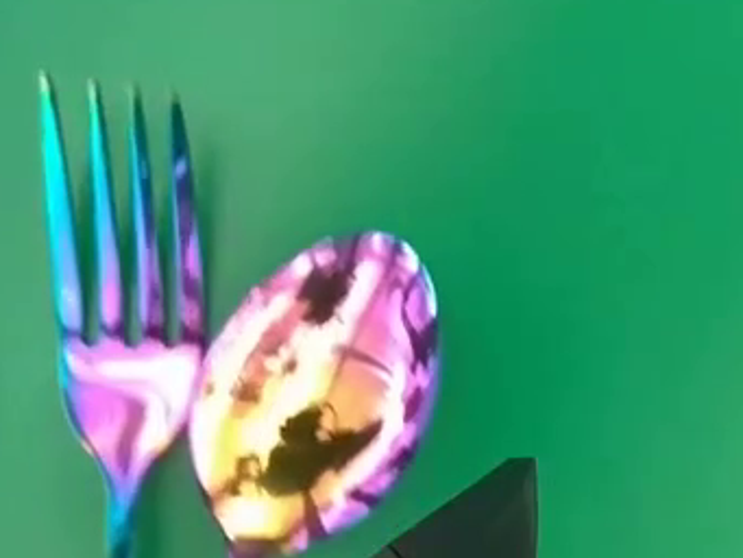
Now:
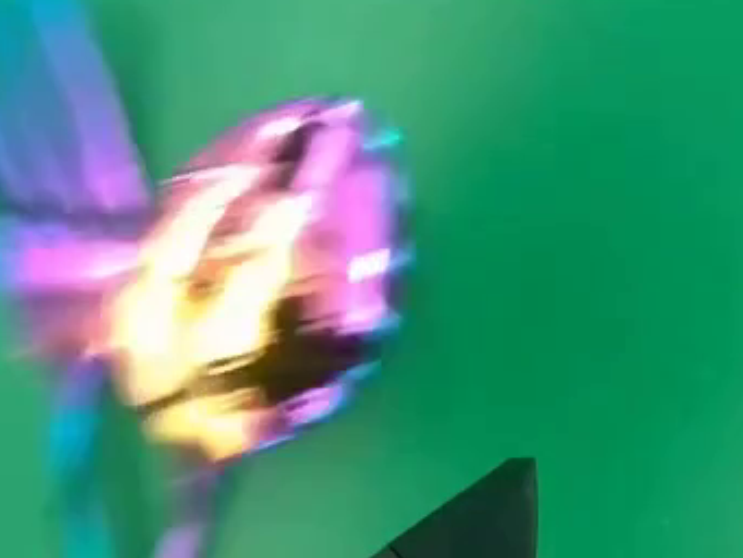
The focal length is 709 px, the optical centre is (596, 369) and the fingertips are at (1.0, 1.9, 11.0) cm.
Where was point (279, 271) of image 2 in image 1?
[315, 382]
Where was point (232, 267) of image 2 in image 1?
[272, 379]
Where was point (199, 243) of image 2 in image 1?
[245, 359]
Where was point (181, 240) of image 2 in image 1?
[232, 356]
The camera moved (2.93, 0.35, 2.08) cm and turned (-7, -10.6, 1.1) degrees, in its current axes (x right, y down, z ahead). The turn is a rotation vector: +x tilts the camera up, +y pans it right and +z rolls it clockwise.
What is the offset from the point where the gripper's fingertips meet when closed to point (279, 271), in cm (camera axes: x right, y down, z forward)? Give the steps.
Same point in image 1: (315, 382)
Lens distortion: small
Without the rotation = (315, 382) rotated by (7, 10.6, -1.1) degrees = (457, 300)
Parallax in x = 457 - 279 = 178 px
Pixels from centre = 457 - 596 = -139 px
Depth = (focal length * move right - pixels from centre * move ahead) / parallax = (709 * 2.93 - (-139) * 2.08) / 178 = (2077.37 - (-289.12)) / 178 = 2366.49 / 178 = 13.3 cm
Right of the camera = (x - centre x) * depth / focal length = (279 - 596) * 13.3 / 709 = -5.9 cm
Down from the camera = (y - centre y) * depth / focal length = (271 - 369) * 13.3 / 709 = -1.8 cm
Offset = (right, down, depth) - fingertips = (-5.9, -1.8, 13.3) - (1.0, 1.9, 11.0) = (-6.9, -3.7, 2.3) cm
Between the fingers? no
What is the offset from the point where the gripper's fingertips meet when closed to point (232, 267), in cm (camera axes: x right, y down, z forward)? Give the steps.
Same point in image 1: (272, 379)
Lens distortion: small
Without the rotation = (272, 379) rotated by (7, 10.6, -1.1) degrees = (418, 299)
Parallax in x = 418 - 232 = 186 px
Pixels from centre = 418 - 596 = -178 px
Depth = (focal length * move right - pixels from centre * move ahead) / parallax = (709 * 2.93 - (-178) * 2.08) / 186 = (2077.37 - (-370.24)) / 186 = 2447.61 / 186 = 13.2 cm
Right of the camera = (x - centre x) * depth / focal length = (232 - 596) * 13.2 / 709 = -6.8 cm
Down from the camera = (y - centre y) * depth / focal length = (267 - 369) * 13.2 / 709 = -1.9 cm
Offset = (right, down, depth) - fingertips = (-6.8, -1.9, 13.2) - (1.0, 1.9, 11.0) = (-7.8, -3.8, 2.2) cm
Between the fingers? no
